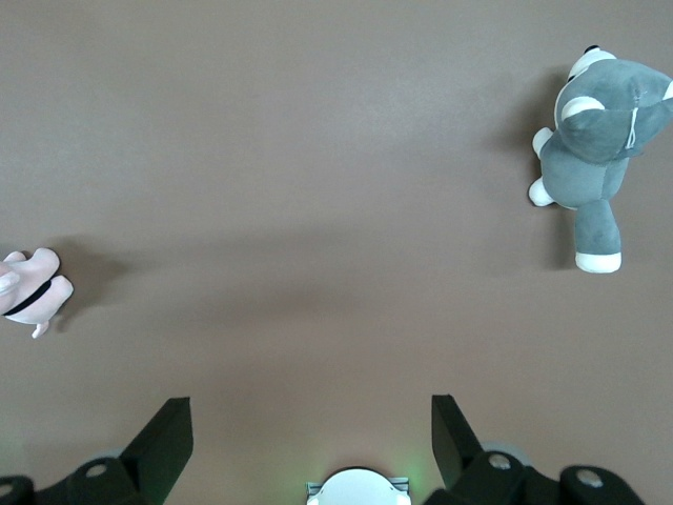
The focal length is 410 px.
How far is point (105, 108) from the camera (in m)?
0.61
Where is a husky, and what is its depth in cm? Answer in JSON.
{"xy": [599, 138], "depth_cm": 45.8}
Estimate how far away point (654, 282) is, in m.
0.63
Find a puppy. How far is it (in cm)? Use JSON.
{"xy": [32, 286], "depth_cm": 60.5}
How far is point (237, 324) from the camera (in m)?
0.68
